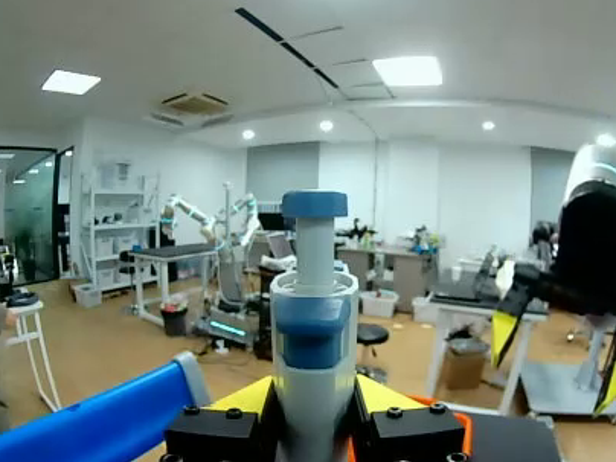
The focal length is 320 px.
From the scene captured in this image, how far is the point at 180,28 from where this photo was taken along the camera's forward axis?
2036 millimetres

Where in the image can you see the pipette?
[311, 336]

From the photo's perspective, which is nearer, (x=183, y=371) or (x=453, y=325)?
(x=183, y=371)

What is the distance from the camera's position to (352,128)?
4.82 meters

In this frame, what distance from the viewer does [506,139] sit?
13.665 feet

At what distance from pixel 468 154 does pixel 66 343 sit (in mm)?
5808

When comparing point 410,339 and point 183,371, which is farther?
point 410,339

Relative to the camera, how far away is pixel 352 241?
4.47 meters

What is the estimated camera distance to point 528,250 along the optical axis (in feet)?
13.91

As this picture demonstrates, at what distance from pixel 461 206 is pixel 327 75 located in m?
3.00

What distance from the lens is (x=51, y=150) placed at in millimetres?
4194

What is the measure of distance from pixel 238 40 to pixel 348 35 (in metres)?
0.90

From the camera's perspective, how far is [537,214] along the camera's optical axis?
4.21 meters

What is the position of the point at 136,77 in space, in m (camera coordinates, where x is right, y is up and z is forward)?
(-1.796, 1.664, 2.799)

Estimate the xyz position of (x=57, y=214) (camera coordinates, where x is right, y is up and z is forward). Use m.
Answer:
(-4.355, 0.398, 4.399)

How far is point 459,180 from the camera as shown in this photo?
185.82 inches

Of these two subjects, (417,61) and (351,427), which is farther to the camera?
(417,61)

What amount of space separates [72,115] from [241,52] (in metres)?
2.94
